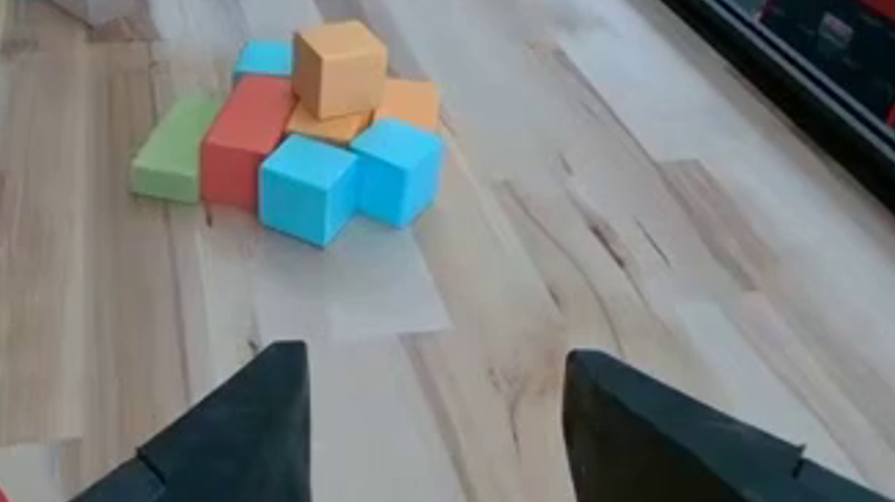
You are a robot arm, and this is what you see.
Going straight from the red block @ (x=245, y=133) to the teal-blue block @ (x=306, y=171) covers 34 mm.
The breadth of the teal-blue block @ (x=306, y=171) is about 38 mm.
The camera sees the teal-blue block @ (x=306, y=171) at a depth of 346 mm.
